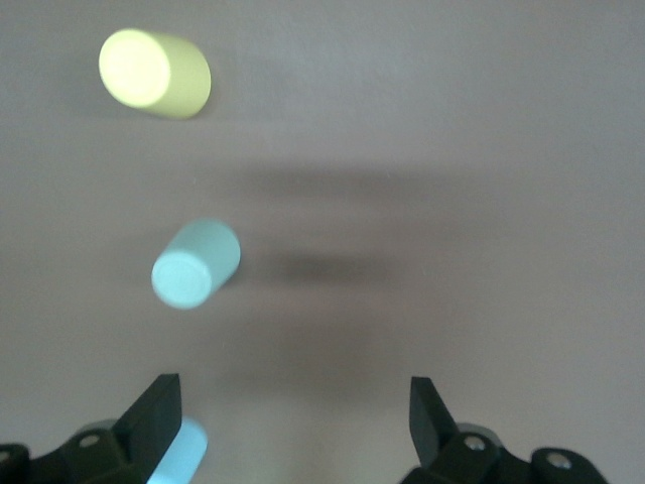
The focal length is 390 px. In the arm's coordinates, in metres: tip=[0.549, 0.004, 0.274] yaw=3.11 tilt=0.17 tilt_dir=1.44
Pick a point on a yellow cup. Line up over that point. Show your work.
Yellow cup: pixel (155, 73)
Where the gripper would land: (316, 227)
Offset right in the image ~ -0.122 m
Offset up in the image ~ 0.146 m
Image right, in the arm's axes = (cos(yaw), sin(yaw)) = (cos(3.11), sin(3.11)) = (-1.000, 0.032)
Image up, in the arm's axes = (-sin(yaw), cos(yaw)) = (-0.032, -1.000)
Move = offset right * image right + offset up * image up = -0.122 * (-1.000, 0.032) + 0.146 * (-0.032, -1.000) = (0.117, -0.150) m
New position = tip + move = (0.549, 0.004) + (0.117, -0.150) = (0.666, -0.146) m
Distance to move = sqrt(0.117**2 + (-0.150)**2) = 0.190 m
Lined up before moving (within 0.02 m)? 0.190 >= 0.02, so no
